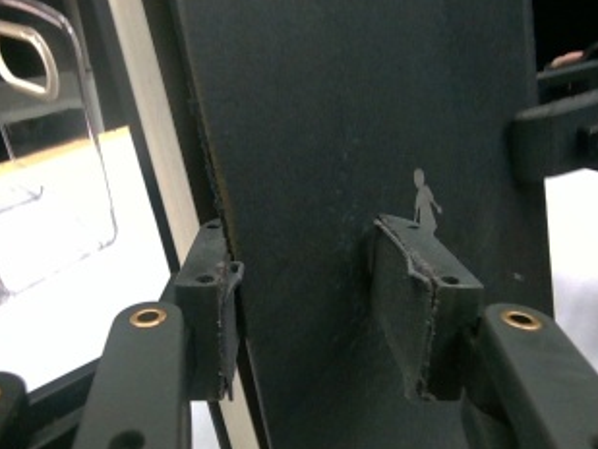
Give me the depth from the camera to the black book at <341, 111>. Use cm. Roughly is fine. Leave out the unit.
9
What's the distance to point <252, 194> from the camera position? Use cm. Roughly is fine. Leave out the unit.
8
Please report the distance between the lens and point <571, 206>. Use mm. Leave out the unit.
356
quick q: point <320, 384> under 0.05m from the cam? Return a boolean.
False
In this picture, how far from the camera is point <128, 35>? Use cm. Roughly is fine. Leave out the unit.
8
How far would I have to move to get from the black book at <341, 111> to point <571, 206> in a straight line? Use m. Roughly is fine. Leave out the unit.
0.34
